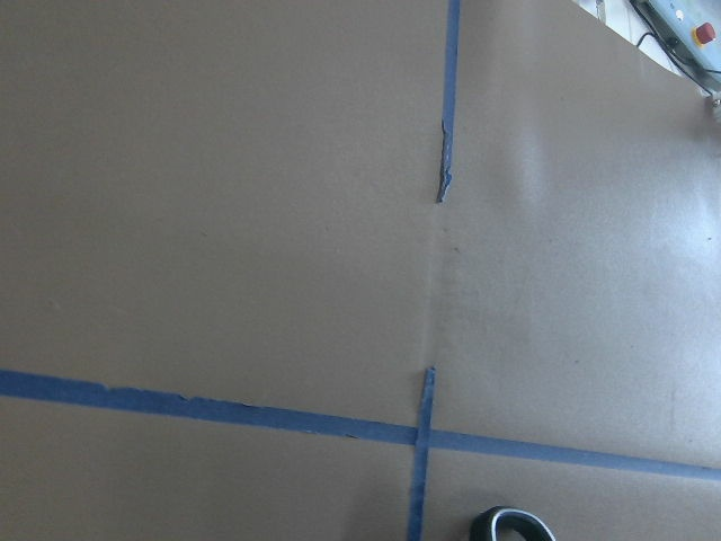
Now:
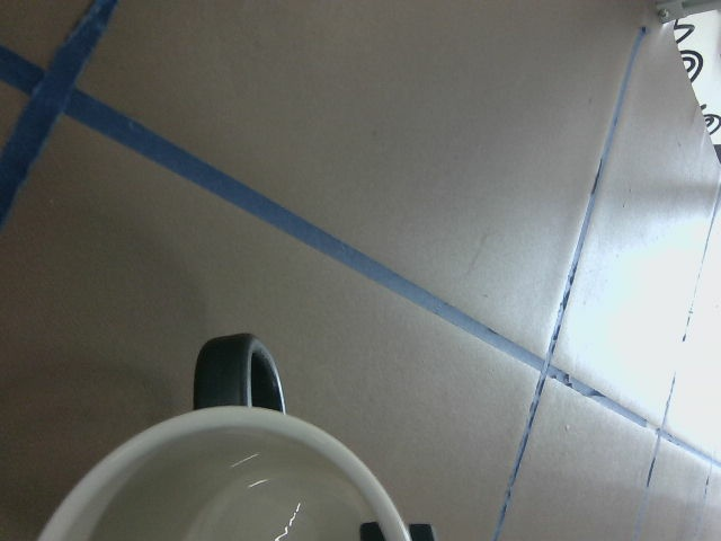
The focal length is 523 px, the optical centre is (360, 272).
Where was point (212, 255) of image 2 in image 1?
[517, 497]
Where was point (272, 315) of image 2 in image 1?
[560, 523]
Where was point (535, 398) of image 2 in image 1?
out of view
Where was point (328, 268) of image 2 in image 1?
[581, 473]
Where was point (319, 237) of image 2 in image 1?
[569, 453]
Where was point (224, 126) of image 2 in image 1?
[500, 409]
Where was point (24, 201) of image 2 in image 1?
[427, 509]
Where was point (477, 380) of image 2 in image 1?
[709, 513]
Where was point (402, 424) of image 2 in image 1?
out of view
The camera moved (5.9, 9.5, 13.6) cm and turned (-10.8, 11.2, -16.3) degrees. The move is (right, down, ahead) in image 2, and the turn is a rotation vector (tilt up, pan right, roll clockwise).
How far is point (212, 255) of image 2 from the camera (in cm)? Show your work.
Match in image 1: (517, 497)
Lens distortion: small
Corrected for the turn = (517, 497) rotated by (10.8, -11.2, 16.3) degrees = (356, 402)
Parallax in y = 402 - 255 = 147 px
Pixels from centre = 402 - 272 = 130 px
Depth = (focal length · move down - pixels from centre · move ahead) / parallax = (523 · 9.5 - 130 · 13.6) / 147 = (4968.5 - 1768) / 147 = 3200.5 / 147 = 21.8 cm
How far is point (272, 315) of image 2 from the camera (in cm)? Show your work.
Match in image 1: (560, 523)
Lens distortion: small
Corrected for the turn = (560, 523) rotated by (10.8, -11.2, 16.3) degrees = (385, 431)
Parallax in y = 431 - 315 = 116 px
Pixels from centre = 431 - 272 = 159 px
Depth = (focal length · move down - pixels from centre · move ahead) / parallax = (523 · 9.5 - 159 · 13.6) / 116 = (4968.5 - 2162.4) / 116 = 2806.1 / 116 = 24.2 cm
